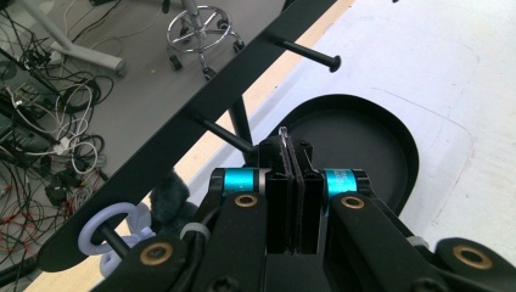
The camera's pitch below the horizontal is 61 degrees.
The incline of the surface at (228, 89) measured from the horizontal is 83 degrees.
